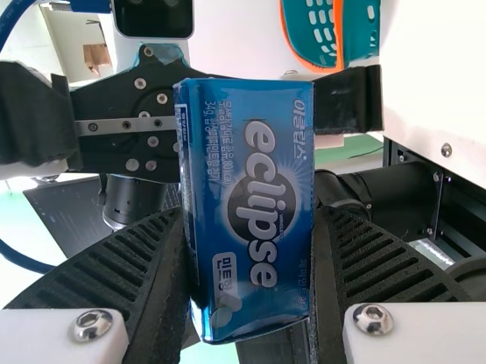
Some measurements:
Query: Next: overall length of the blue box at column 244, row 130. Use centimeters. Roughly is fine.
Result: 7
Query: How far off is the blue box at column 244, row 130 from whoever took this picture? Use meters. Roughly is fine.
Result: 0.09
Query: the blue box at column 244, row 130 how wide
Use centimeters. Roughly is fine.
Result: 4
